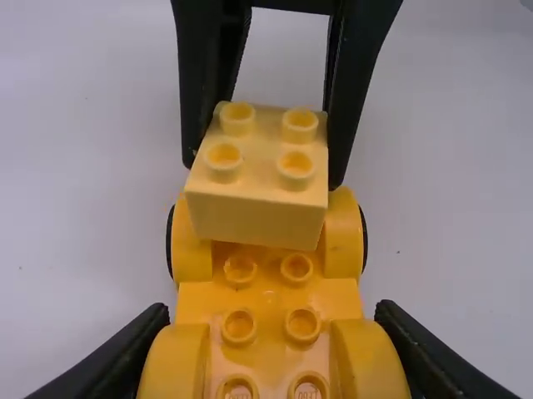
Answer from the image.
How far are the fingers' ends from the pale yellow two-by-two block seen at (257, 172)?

That's about 4.5 cm.

